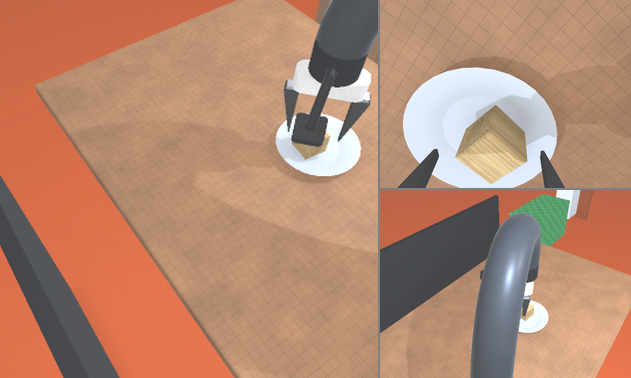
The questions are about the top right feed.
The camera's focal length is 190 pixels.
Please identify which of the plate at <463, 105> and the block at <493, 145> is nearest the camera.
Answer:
the block
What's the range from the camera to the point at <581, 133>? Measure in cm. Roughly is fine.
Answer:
~20cm
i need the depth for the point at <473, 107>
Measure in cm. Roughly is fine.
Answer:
~19cm
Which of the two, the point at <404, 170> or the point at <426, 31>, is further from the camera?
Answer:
the point at <404, 170>
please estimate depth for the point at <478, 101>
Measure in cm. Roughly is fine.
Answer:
~18cm
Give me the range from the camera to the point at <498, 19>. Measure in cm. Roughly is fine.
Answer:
~15cm
